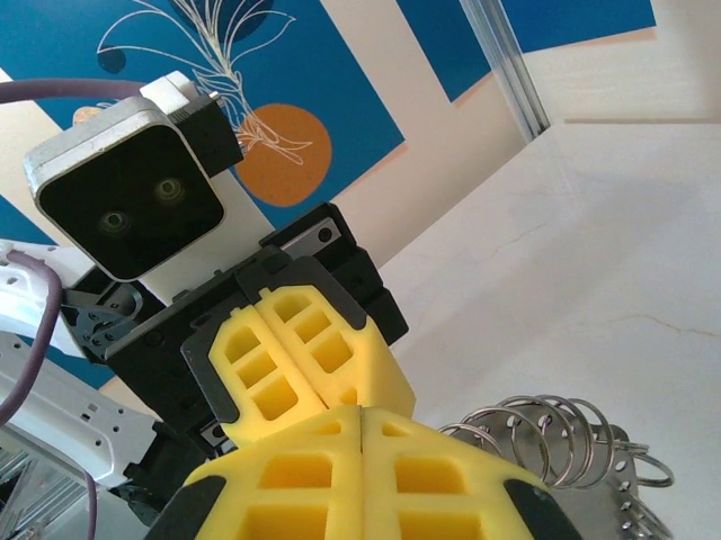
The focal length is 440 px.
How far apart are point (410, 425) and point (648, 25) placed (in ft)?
2.222

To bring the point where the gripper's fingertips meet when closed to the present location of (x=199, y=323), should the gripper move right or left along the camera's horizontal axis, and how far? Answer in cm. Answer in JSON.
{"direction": "left", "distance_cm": 5.7}

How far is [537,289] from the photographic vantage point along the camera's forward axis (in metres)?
0.509

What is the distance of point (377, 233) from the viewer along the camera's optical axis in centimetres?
81.4

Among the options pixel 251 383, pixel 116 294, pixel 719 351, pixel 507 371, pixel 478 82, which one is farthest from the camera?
pixel 478 82

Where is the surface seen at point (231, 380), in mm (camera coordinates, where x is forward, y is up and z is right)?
(125, -31, -36)

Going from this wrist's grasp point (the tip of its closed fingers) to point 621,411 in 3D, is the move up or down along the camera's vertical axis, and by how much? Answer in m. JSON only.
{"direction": "down", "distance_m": 0.081}

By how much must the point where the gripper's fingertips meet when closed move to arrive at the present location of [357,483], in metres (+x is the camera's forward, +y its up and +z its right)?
(-0.032, 0.004, -0.001)

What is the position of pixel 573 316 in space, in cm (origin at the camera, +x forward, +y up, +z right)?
(45.1, -4.8, 22.1)

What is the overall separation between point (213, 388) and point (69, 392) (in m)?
0.374

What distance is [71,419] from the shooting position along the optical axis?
39.9 cm

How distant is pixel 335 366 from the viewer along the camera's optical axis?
127 millimetres

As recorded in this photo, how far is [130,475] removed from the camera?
0.413 m

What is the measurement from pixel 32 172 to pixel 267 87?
0.620m

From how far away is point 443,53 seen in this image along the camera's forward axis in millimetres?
755

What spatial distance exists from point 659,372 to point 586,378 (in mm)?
56

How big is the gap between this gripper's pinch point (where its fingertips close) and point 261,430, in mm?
33

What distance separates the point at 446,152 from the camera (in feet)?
2.664

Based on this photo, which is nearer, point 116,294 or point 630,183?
point 116,294

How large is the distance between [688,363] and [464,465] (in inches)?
14.98

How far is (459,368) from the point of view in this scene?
1.604 feet

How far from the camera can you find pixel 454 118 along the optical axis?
2.616 feet

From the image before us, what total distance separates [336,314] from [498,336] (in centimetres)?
39.7

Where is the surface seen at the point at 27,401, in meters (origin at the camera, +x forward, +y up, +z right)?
(0.383, -0.115, -0.289)

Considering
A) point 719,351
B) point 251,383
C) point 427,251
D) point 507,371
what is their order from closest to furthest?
point 251,383 < point 719,351 < point 507,371 < point 427,251

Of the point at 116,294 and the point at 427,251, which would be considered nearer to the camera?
the point at 116,294

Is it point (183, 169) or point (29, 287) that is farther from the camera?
point (29, 287)
